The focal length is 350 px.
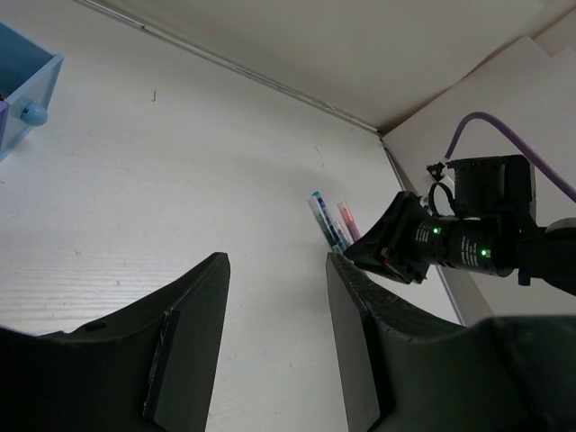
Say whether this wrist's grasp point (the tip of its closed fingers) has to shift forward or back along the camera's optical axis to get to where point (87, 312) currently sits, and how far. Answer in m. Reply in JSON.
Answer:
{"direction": "forward", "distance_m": 0.130}

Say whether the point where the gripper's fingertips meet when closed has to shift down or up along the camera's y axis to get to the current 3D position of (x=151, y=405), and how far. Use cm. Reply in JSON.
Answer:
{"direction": "down", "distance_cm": 2.0}

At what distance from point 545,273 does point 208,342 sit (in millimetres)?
306

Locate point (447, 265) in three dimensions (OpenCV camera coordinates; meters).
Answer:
(0.175, 0.050, 0.390)

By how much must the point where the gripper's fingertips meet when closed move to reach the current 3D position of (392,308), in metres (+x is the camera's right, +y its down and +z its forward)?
(0.031, 0.005, -0.065)

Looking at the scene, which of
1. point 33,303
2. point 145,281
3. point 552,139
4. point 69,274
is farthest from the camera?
point 552,139

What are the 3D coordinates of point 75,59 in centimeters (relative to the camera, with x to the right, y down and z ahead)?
(-24.0, -17.9, 38.8)

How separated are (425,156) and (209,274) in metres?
0.82

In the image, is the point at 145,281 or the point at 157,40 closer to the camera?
the point at 145,281

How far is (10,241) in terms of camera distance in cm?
26.9

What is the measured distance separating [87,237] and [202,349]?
253 mm

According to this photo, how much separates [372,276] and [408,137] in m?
0.46

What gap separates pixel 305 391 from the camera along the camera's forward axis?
0.38 m

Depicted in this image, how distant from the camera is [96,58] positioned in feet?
1.34

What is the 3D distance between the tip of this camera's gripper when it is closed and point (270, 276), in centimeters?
27.6

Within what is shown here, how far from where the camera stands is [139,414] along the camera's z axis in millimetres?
68

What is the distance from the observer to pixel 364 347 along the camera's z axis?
2.96 inches

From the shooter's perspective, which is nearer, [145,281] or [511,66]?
[145,281]

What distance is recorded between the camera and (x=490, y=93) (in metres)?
0.76

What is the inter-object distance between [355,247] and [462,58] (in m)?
0.54

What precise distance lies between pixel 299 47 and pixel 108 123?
38.7cm

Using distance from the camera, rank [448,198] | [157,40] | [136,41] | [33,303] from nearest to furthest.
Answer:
[33,303]
[448,198]
[136,41]
[157,40]

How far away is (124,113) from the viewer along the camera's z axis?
39.6 centimetres

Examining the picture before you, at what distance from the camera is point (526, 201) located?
33.0cm

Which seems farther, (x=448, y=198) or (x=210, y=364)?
(x=448, y=198)

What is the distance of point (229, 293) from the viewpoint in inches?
14.71

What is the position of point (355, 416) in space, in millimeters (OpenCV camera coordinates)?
(16, 49, 88)
